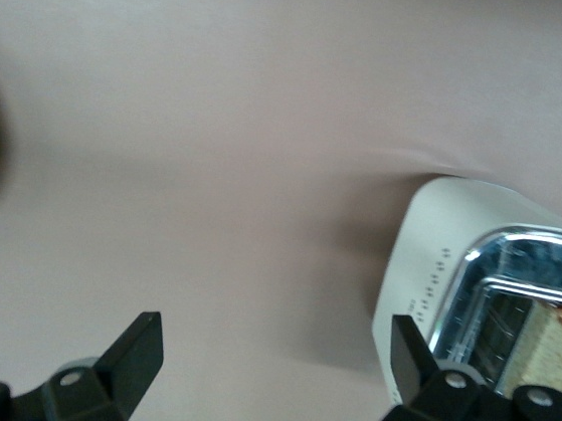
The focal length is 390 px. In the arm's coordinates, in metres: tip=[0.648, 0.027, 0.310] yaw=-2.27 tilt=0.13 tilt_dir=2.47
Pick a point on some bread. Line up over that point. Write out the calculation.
Bread: pixel (557, 353)
Going straight down, the gripper lands at: (293, 169)
Offset right in the image ≈ 0.205 m
Offset up in the image ≈ -0.104 m
Image right, in the arm's axes = (cos(yaw), sin(yaw)) = (cos(-2.27), sin(-2.27)) = (-0.644, -0.765)
Image up, in the arm's axes = (-sin(yaw), cos(yaw)) = (0.765, -0.644)
Move = offset right * image right + offset up * image up = 0.205 * (-0.644, -0.765) + (-0.104) * (0.765, -0.644) = (-0.212, -0.090) m
Goal = tip + move = (0.648, 0.027) + (-0.212, -0.090) = (0.436, -0.063) m
Length of the move = sqrt((-0.212)^2 + (-0.090)^2) = 0.230 m
Already lined up (within 0.02 m)? 0.230 >= 0.02, so no
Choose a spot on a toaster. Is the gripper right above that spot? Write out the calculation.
Toaster: pixel (454, 261)
Going straight down, the gripper lands at: (293, 169)
Offset right in the image ≈ 0.135 m
Offset up in the image ≈ -0.044 m
Image right, in the arm's axes = (cos(yaw), sin(yaw)) = (cos(-2.27), sin(-2.27)) = (-0.644, -0.765)
Image up, in the arm's axes = (-sin(yaw), cos(yaw)) = (0.765, -0.644)
Move = offset right * image right + offset up * image up = 0.135 * (-0.644, -0.765) + (-0.044) * (0.765, -0.644) = (-0.121, -0.075) m
Goal = tip + move = (0.648, 0.027) + (-0.121, -0.075) = (0.527, -0.048) m
Length of the move = sqrt((-0.121)^2 + (-0.075)^2) = 0.142 m
Lined up (within 0.02 m)? 0.142 >= 0.02, so no
